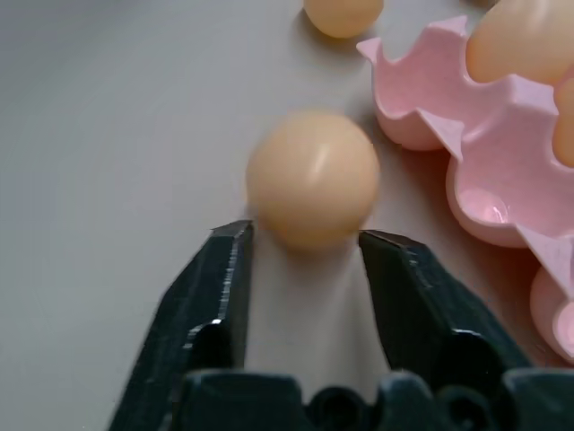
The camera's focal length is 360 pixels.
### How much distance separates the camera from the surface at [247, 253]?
The depth is 9.8 centimetres.

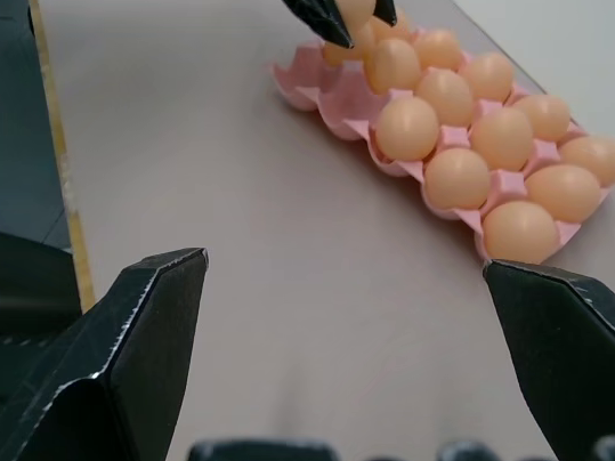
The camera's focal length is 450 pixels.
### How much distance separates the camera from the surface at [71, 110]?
The depth is 31.6 centimetres.

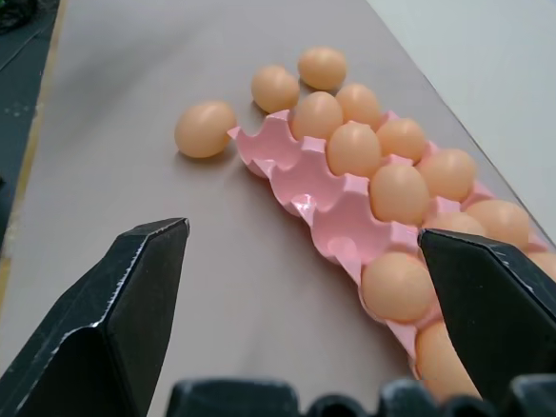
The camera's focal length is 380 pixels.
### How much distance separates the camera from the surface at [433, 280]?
The depth is 9.7 centimetres.

